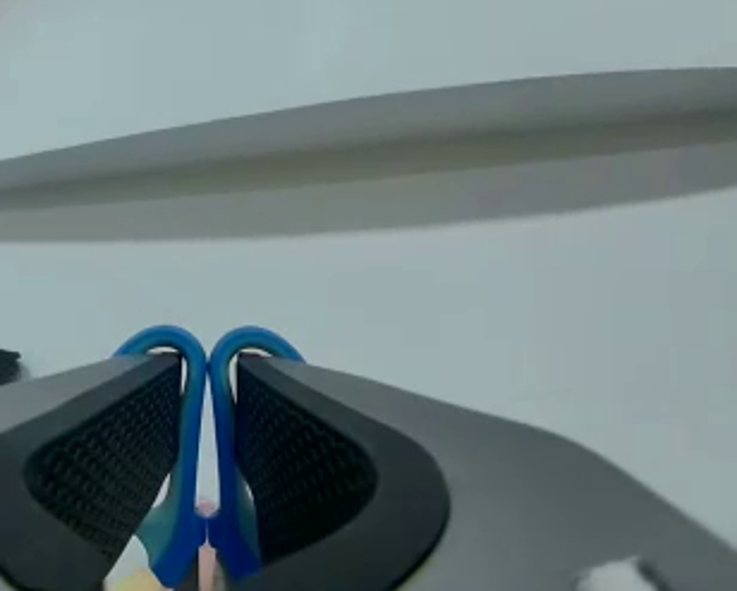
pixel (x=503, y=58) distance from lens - 493 millimetres.
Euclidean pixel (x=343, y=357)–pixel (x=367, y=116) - 375 millimetres.
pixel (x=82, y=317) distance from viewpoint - 579 millimetres.
